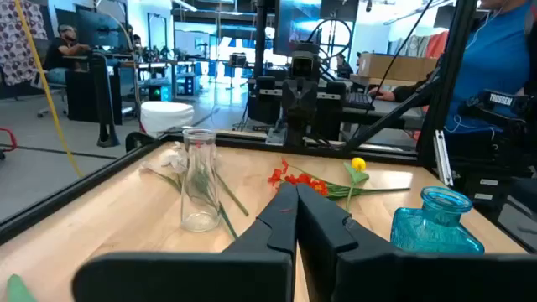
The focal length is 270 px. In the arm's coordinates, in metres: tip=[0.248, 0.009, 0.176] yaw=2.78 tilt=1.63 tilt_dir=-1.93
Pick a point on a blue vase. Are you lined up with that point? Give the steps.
Blue vase: at (430, 231)
Going straight down, the gripper lands: below the picture
Error right in the picture ~ 0.154 m
Error up in the picture ~ 0.135 m
Picture right, in the arm's axes = (cos(yaw), sin(yaw)) = (cos(2.78), sin(2.78)) = (-0.935, 0.354)
Picture up, in the arm's axes = (-sin(yaw), cos(yaw)) = (-0.354, -0.935)
Move = error right * picture right + error up * picture up = 0.154 * (-0.935, 0.354) + 0.135 * (-0.354, -0.935) = (-0.192, -0.072) m
New position = tip + move = (0.248, 0.009) + (-0.192, -0.072) = (0.056, -0.063) m
Length of the move = sqrt((-0.192)**2 + (-0.072)**2) = 0.205 m
Lined up (within 0.02 m)? 0.205 >= 0.02, so no
